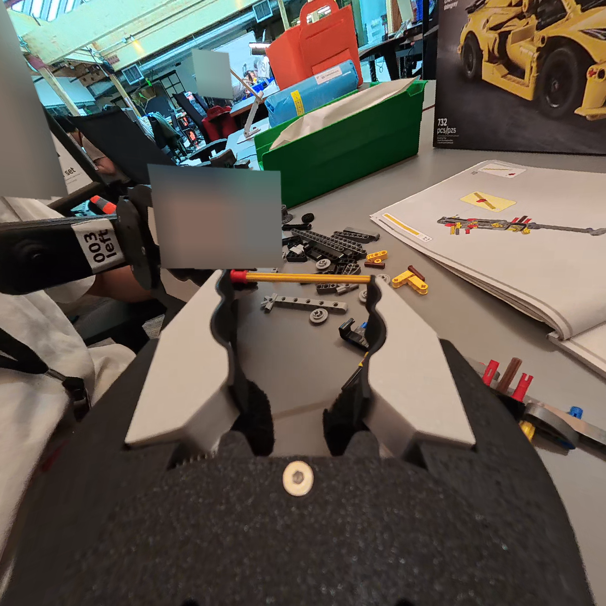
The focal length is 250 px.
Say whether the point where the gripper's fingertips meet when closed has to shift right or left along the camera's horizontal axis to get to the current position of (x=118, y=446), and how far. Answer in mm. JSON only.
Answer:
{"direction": "left", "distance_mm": 42}

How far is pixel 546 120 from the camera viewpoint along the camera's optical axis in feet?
1.03

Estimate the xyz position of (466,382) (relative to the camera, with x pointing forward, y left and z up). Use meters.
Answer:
(0.073, -0.047, -0.023)

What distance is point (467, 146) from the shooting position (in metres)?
0.41

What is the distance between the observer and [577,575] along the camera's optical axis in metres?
0.04

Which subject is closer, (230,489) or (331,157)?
(230,489)

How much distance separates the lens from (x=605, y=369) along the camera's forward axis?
0.15 meters

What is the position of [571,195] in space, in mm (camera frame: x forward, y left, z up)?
(260, -274, 110)

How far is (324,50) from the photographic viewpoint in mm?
1052

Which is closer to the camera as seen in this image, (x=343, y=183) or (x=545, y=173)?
(x=545, y=173)

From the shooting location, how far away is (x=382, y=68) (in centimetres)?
363.8

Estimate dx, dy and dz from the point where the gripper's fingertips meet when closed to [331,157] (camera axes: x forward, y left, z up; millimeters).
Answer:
(280, -49, 233)

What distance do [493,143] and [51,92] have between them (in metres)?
7.21

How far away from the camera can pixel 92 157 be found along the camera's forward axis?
200.8 centimetres

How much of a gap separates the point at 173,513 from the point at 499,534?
0.06m

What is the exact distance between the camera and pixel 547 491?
51 mm

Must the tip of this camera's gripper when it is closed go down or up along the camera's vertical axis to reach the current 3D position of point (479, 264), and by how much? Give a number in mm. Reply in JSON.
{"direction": "up", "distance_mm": 20}

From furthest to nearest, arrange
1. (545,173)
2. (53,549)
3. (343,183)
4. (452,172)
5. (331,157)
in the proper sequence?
1. (343,183)
2. (331,157)
3. (452,172)
4. (545,173)
5. (53,549)

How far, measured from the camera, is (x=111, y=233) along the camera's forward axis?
214 millimetres

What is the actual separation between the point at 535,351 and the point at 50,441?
376 millimetres

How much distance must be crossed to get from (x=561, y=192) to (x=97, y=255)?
0.45 meters

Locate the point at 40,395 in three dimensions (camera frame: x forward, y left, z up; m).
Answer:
(0.207, 0.214, -0.075)

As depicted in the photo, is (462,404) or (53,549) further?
(462,404)

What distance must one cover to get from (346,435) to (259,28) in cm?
717.7

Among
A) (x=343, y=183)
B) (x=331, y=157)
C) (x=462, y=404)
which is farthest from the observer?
(x=343, y=183)

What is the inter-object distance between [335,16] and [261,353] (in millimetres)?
1409

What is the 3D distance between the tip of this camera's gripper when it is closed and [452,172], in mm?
367
